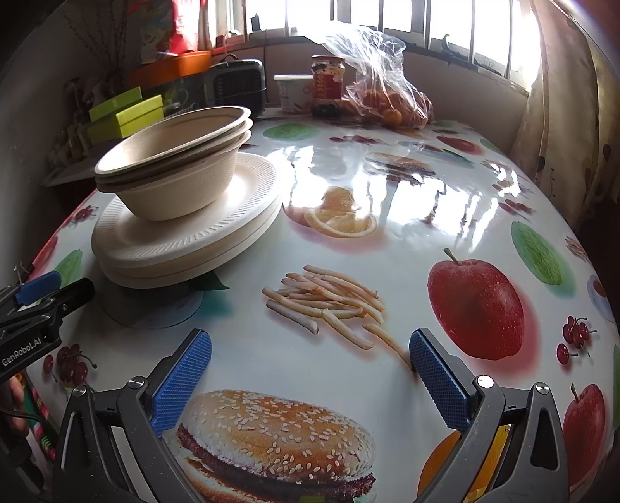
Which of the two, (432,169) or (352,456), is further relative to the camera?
(432,169)

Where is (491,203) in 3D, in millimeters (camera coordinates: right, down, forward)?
(211, -70, 212)

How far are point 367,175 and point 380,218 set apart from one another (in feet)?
0.24

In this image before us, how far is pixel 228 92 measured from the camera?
34.1 centimetres

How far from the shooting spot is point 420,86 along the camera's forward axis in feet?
1.59

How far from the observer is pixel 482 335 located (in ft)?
0.36

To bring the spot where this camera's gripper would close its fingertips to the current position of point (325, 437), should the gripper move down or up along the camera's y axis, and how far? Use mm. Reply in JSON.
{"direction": "down", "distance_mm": 38}

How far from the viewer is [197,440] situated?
0.08 metres

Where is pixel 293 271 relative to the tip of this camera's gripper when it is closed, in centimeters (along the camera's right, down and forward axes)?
(-1.1, -3.1, 1.6)

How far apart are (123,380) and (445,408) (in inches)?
6.20

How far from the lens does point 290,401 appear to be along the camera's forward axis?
0.09 m

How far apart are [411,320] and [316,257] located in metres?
0.07

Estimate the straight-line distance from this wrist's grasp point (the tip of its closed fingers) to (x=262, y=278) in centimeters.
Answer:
4.2

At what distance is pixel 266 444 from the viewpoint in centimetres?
7.9

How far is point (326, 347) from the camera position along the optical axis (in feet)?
0.37

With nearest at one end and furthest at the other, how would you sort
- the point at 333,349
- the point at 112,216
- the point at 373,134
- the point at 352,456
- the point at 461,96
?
1. the point at 352,456
2. the point at 333,349
3. the point at 112,216
4. the point at 373,134
5. the point at 461,96

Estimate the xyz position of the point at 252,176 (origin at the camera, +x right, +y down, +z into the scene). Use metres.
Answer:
(-0.050, -0.076, 0.195)

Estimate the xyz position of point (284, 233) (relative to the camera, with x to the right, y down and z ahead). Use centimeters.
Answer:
(-1.8, -2.1, 16.9)

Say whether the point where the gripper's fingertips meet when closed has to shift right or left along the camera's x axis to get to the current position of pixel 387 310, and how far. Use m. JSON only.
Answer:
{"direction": "right", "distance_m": 0.042}

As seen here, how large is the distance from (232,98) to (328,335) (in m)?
0.45

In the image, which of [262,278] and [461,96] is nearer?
[262,278]

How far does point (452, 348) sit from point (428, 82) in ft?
2.35

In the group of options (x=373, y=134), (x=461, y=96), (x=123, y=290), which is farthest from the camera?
(x=461, y=96)

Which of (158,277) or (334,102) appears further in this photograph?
(334,102)

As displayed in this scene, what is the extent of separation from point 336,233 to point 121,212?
191 mm

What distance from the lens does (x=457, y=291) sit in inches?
5.24

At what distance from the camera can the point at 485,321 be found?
0.12 m
